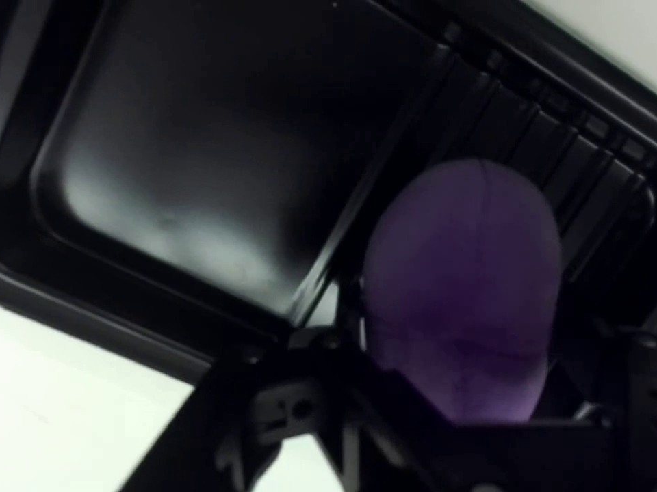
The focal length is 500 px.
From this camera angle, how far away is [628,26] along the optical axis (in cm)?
16.6

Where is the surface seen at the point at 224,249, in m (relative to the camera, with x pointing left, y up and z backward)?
(0.037, -0.001, -0.184)

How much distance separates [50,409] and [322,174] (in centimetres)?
14.0

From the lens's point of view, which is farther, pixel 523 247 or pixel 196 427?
pixel 523 247

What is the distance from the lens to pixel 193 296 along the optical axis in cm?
18.5

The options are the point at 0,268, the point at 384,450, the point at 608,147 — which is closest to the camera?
the point at 384,450

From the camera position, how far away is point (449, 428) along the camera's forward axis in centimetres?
8.6

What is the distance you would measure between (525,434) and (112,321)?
0.13m

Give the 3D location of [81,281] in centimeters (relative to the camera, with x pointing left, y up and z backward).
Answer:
(7.9, -1.2, -16.7)

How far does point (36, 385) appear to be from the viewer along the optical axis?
0.20 metres

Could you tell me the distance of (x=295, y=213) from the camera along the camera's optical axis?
0.18 meters

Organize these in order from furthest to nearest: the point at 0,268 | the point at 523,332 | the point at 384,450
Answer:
the point at 0,268
the point at 523,332
the point at 384,450

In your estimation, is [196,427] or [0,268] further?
[0,268]

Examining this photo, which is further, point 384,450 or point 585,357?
point 585,357

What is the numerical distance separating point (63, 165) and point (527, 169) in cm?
16.1

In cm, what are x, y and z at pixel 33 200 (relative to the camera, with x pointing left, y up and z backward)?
(9.8, 1.5, -17.5)

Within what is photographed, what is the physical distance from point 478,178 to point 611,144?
78mm

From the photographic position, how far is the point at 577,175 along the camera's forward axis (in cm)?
18.0

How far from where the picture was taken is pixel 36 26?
14.7 centimetres

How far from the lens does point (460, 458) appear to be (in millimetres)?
76

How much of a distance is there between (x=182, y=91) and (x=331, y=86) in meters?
0.05

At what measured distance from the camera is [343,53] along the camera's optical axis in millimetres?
167

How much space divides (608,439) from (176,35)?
0.527ft
